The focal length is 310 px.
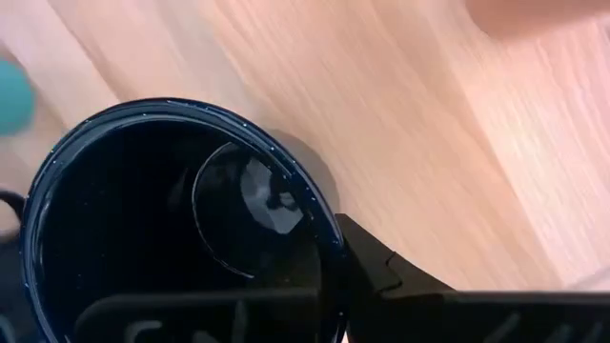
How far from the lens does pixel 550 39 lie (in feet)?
0.592

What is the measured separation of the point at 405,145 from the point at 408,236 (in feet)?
0.199

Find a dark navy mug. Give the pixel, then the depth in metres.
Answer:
(181, 219), 0.150 metres

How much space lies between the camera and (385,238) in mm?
203

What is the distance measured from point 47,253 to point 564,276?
286mm

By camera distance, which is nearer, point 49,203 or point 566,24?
point 49,203

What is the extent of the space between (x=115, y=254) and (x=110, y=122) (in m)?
0.061

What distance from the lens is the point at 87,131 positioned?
9.0 centimetres

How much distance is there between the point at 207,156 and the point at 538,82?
0.198 metres

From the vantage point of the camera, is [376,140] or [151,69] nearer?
[376,140]

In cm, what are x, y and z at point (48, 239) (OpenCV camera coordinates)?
(-8.3, 2.1, 9.8)

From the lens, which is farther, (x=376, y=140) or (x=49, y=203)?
(x=376, y=140)

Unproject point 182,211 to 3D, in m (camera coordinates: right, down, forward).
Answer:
(-0.059, 0.019, 0.150)

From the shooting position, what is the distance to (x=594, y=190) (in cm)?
19.6

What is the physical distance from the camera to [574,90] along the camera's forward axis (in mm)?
185

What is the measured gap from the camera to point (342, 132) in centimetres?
19.2

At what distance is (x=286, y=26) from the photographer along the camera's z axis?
0.180 m

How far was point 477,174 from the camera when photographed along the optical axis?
195 mm
